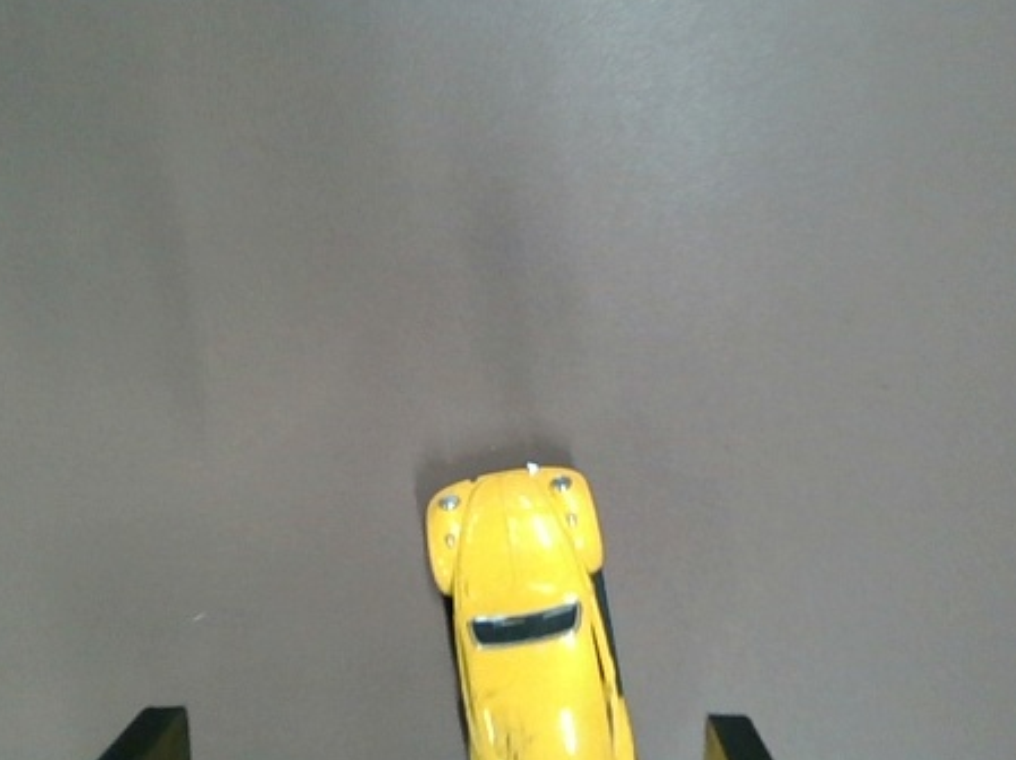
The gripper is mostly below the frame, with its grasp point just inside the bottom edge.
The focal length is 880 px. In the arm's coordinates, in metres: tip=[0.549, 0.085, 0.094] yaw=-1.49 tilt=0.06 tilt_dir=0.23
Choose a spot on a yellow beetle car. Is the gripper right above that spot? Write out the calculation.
Yellow beetle car: at (514, 539)
Going straight down, the gripper lands at: (470, 631)
Offset right in the image: about 0.012 m
Offset up in the image: about 0.023 m
Image right, in the arm's axes = (cos(yaw), sin(yaw)) = (cos(-1.49), sin(-1.49)) = (0.081, -0.997)
Image up, in the arm's axes = (-sin(yaw), cos(yaw)) = (0.997, 0.081)
Move = offset right * image right + offset up * image up = 0.012 * (0.081, -0.997) + 0.023 * (0.997, 0.081) = (0.024, -0.010) m
Target = tip + move = (0.549, 0.085) + (0.024, -0.010) = (0.573, 0.075) m
Distance to move = sqrt(0.024^2 + (-0.010)^2) = 0.026 m
Lined up (within 0.02 m)? 0.026 >= 0.02, so no
